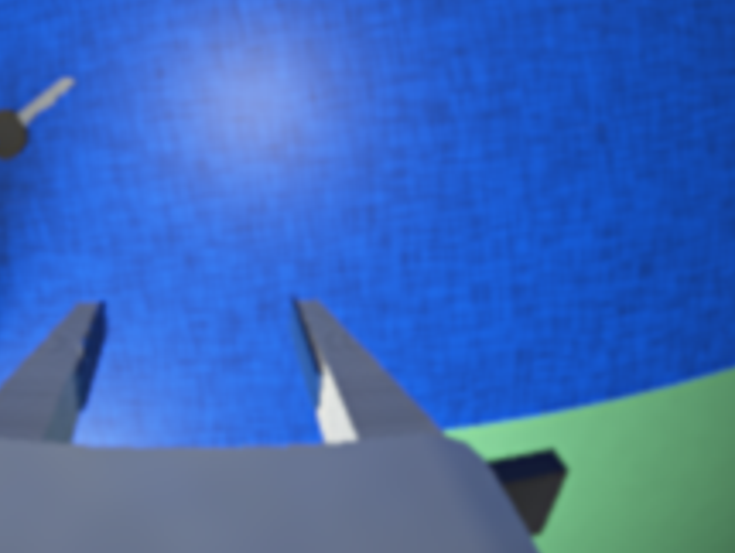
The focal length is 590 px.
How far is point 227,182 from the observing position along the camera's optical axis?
0.255 meters

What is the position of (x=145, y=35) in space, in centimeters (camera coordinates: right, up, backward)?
(-9.5, 10.7, -23.3)

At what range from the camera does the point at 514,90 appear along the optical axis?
0.252 m

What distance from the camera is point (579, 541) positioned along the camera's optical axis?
4.467ft

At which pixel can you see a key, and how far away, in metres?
[15, 124], 0.236 metres

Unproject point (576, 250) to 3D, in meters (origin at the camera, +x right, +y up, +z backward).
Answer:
(0.101, 0.009, -0.276)

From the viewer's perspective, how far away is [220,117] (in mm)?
246

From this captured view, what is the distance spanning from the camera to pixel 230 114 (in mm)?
246

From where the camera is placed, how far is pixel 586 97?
25.5 cm

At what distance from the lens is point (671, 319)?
0.955ft

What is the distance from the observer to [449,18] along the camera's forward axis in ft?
0.791
